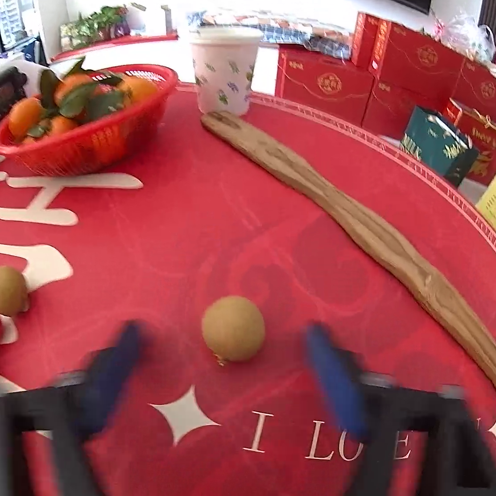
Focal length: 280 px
Operator: Is the round brown fruit at pixel (233, 334)'s width under 6 centimeters?
A. Yes
B. No
Robot: A.
Operator: Is the round brown fruit at pixel (233, 334) nearer to the camera than the paper cup at pixel (225, 70), or the other way round?
A. the round brown fruit
B. the paper cup
Robot: A.
